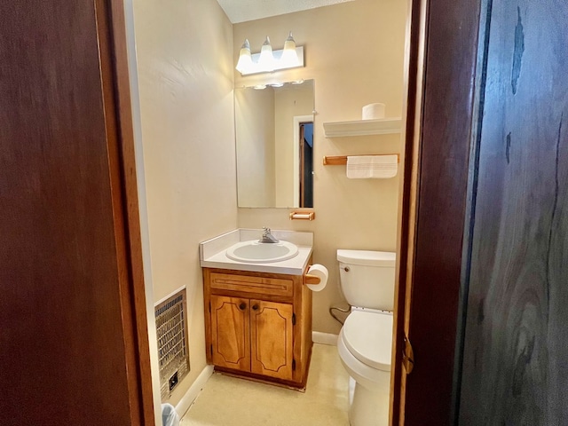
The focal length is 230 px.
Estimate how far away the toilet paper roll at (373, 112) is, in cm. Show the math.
Endpoints: (361, 111), (385, 111)
Real size ≈ 16.0 cm
Size in pixels = 385 - 361 = 24 px
Depth = focal length * real size / size in pixels = 230 * 16.0 / 24 = 153.3 cm
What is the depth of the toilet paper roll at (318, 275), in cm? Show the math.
Endpoints: (316, 263), (316, 291)
Real size ≈ 18.3 cm
Size in pixels = 291 - 263 = 28 px
Depth = focal length * real size / size in pixels = 230 * 18.3 / 28 = 150.3 cm
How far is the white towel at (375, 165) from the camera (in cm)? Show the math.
Endpoints: (346, 167), (398, 166)
Real size ≈ 36.7 cm
Size in pixels = sqrt((398 - 346)^2 + (167 - 166)^2) = 52 px
Depth = focal length * real size / size in pixels = 230 * 36.7 / 52 = 162.3 cm
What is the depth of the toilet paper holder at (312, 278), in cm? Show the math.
Endpoints: (303, 278), (321, 278)
Real size ≈ 11.2 cm
Size in pixels = 321 - 303 = 18 px
Depth = focal length * real size / size in pixels = 230 * 11.2 / 18 = 143.1 cm
